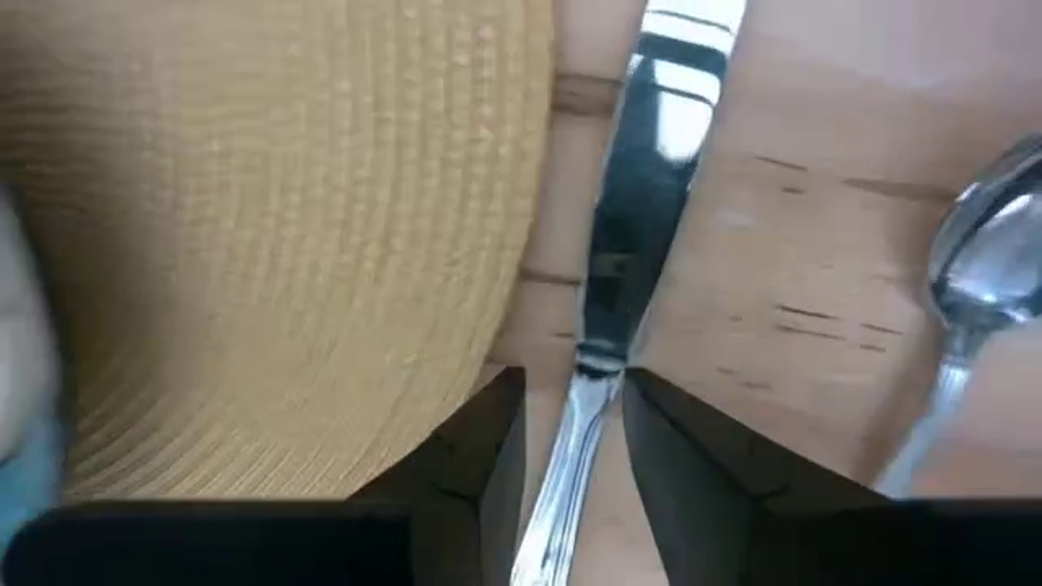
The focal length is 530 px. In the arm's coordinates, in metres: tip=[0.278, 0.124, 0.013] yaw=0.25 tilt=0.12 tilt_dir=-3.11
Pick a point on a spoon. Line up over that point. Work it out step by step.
Spoon: at (979, 285)
Going straight down, the gripper lands at: (576, 350)
Offset right in the image ≈ 0.084 m
Offset up in the image ≈ 0.019 m
Image right, in the arm's axes = (cos(yaw), sin(yaw)) = (cos(0.25), sin(0.25)) = (0.969, 0.247)
Image up, in the arm's axes = (-sin(yaw), cos(yaw)) = (-0.247, 0.969)
Move = offset right * image right + offset up * image up = 0.084 * (0.969, 0.247) + 0.019 * (-0.247, 0.969) = (0.077, 0.039) m
Target = tip + move = (0.278, 0.124) + (0.077, 0.039) = (0.355, 0.163) m
Distance to move = sqrt(0.077^2 + 0.039^2) = 0.086 m
Lined up before the move (within 0.02 m)? 0.086 >= 0.02, so no
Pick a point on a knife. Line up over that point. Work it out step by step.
Knife: at (627, 244)
Going straight down, the gripper lands at: (576, 350)
Offset right in the image ≈ 0.011 m
Offset up in the image ≈ 0.026 m
Image right, in the arm's axes = (cos(yaw), sin(yaw)) = (cos(0.25), sin(0.25)) = (0.969, 0.247)
Image up, in the arm's axes = (-sin(yaw), cos(yaw)) = (-0.247, 0.969)
Move = offset right * image right + offset up * image up = 0.011 * (0.969, 0.247) + 0.026 * (-0.247, 0.969) = (0.004, 0.028) m
Target = tip + move = (0.278, 0.124) + (0.004, 0.028) = (0.282, 0.152) m
Distance to move = sqrt(0.004^2 + 0.028^2) = 0.028 m
Lined up before the move (within 0.02 m)? 0.028 >= 0.02, so no
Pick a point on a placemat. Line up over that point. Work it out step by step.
Placemat: at (277, 212)
Going straight down, the gripper lands at: (576, 350)
Offset right in the image ≈ -0.071 m
Offset up in the image ≈ 0.030 m
Image right, in the arm's axes = (cos(yaw), sin(yaw)) = (cos(0.25), sin(0.25)) = (0.969, 0.247)
Image up, in the arm's axes = (-sin(yaw), cos(yaw)) = (-0.247, 0.969)
Move = offset right * image right + offset up * image up = -0.071 * (0.969, 0.247) + 0.030 * (-0.247, 0.969) = (-0.076, 0.012) m
Target = tip + move = (0.278, 0.124) + (-0.076, 0.012) = (0.202, 0.136) m
Distance to move = sqrt((-0.076)^2 + 0.012^2) = 0.077 m
Lined up before the move (within 0.02 m)? 0.077 >= 0.02, so no
